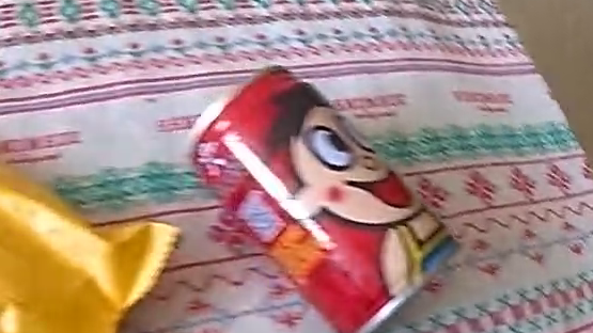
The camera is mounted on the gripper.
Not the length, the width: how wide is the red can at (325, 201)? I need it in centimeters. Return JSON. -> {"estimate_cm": 4.5}
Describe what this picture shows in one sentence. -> A red can with a cartoon face lies on its side on a patterned cloth, with part of a shiny yellow package to its left.
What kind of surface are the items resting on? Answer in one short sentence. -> They are resting on a pale cloth with red and green patterned bands.
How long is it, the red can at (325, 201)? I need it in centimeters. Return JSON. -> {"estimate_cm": 8.4}
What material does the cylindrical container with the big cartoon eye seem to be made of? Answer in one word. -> Metal
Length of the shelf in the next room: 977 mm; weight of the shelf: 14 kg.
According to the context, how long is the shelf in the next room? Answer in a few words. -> 977 mm
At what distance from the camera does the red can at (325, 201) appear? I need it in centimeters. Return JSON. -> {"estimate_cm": 19.5}
